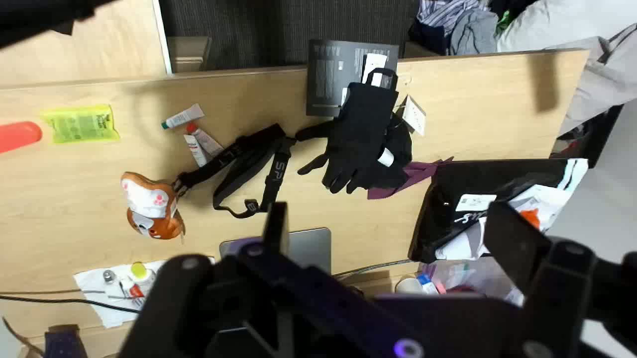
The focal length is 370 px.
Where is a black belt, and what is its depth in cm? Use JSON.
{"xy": [247, 167], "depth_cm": 67.6}
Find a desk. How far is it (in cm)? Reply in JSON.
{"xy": [478, 125], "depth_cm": 75.4}
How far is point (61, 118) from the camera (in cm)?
57.0
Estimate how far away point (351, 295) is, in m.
0.088
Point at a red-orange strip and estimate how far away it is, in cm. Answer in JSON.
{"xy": [19, 137], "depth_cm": 57.5}
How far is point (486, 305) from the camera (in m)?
0.094
